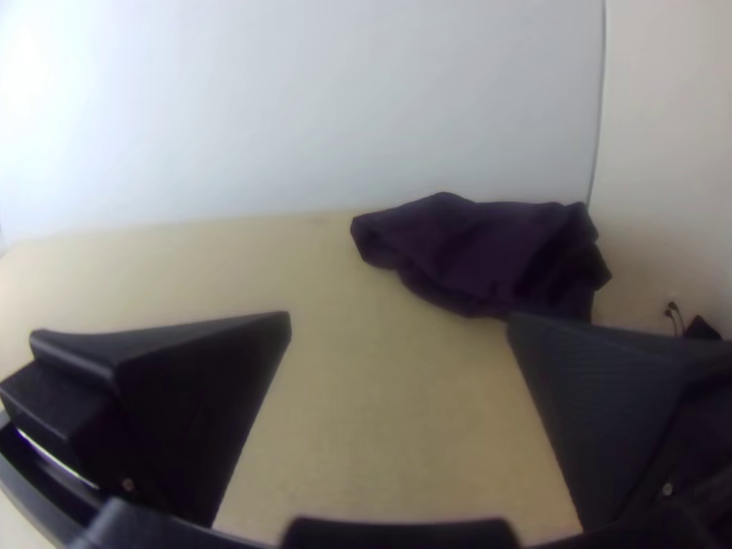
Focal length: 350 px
Input: depth of the spot at pixel (560, 176)
Output: I'd say 665 millimetres.
Input: How far do you reckon the spot at pixel (376, 159) is from the spot at pixel (320, 35)?
Output: The distance is about 263 millimetres.
Input: Can you measure the spot at pixel (178, 271) to the spot at pixel (509, 44)?
Output: approx 692 millimetres
